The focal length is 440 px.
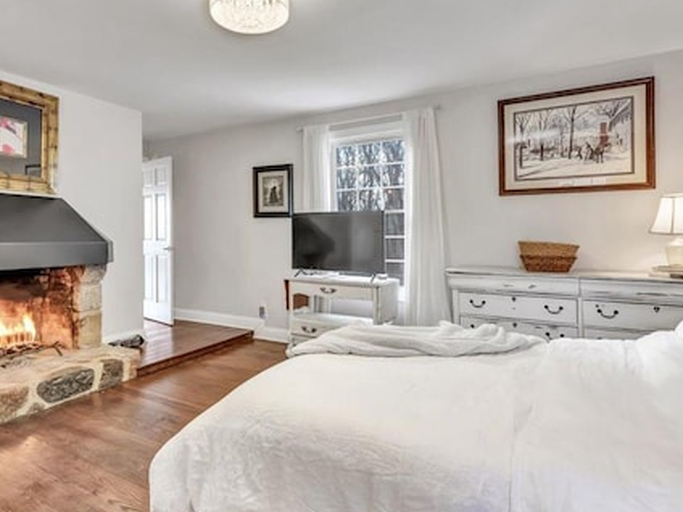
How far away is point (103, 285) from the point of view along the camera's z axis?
3.94 metres

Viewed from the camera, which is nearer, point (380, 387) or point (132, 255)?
point (380, 387)

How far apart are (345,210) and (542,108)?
1932mm

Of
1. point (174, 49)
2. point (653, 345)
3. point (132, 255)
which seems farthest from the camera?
point (132, 255)

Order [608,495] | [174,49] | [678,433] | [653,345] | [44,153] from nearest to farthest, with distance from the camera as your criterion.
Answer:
[608,495], [678,433], [653,345], [174,49], [44,153]

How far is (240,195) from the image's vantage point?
5.03 meters

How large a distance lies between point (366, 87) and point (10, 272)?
10.8ft

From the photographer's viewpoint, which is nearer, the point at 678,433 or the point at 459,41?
the point at 678,433

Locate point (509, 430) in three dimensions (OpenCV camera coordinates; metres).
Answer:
(0.47, 0.49, 1.33)

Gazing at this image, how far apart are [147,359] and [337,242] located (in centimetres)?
201

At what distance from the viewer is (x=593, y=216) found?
355 centimetres

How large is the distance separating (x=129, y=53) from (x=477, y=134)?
2.83 m

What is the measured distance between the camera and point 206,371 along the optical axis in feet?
12.5

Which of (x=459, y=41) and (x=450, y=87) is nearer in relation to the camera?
(x=459, y=41)

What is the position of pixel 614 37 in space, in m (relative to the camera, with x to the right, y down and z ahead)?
(1.73, -1.41, 2.95)

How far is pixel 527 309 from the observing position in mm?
3328

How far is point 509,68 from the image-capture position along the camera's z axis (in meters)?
3.42

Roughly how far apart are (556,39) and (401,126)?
58.8 inches

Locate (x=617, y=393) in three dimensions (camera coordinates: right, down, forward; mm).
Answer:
(916, 458, 1615)

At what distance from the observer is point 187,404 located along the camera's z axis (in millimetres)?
3047

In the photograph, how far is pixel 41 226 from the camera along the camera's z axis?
3090 mm

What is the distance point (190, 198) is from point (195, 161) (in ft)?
1.55

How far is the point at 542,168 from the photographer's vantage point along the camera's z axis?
3.66 meters
